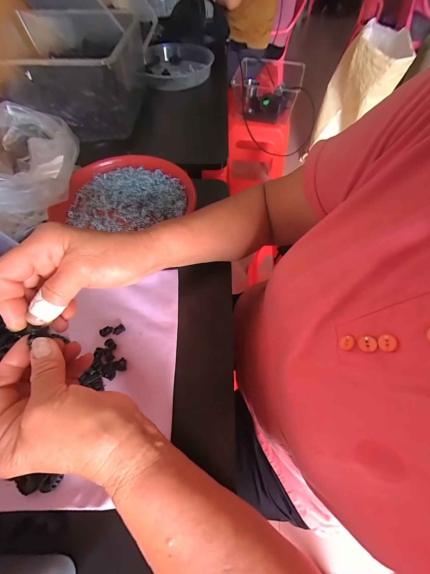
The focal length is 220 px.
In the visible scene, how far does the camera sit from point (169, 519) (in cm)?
15.3

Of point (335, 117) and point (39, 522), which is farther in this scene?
point (335, 117)

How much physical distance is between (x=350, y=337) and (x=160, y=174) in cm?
41.2

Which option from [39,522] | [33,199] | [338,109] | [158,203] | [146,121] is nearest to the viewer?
[39,522]

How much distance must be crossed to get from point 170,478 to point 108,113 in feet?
1.942

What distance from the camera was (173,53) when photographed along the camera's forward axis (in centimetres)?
68.7

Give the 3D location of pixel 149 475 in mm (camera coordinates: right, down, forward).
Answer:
(-47, 135, 159)

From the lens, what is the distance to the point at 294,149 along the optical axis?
134.8cm

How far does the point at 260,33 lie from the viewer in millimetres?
1215

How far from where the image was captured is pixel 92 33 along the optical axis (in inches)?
21.83

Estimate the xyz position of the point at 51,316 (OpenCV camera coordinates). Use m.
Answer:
(-0.139, 0.025, 0.190)

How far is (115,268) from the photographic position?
7.65 inches

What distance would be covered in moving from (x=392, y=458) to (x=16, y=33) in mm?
923

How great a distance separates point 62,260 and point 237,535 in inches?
9.64

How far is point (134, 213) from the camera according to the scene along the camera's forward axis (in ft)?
1.234

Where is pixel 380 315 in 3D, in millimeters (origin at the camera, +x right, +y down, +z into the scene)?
(128, 22, 173)

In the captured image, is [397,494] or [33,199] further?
[33,199]

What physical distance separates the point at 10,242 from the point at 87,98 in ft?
1.084

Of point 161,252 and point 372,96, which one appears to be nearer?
point 161,252

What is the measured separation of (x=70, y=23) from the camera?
0.554m

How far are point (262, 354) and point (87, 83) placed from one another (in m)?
0.582

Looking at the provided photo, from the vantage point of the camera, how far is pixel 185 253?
25.8cm

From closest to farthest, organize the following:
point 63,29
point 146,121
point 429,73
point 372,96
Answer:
point 429,73 < point 63,29 < point 146,121 < point 372,96
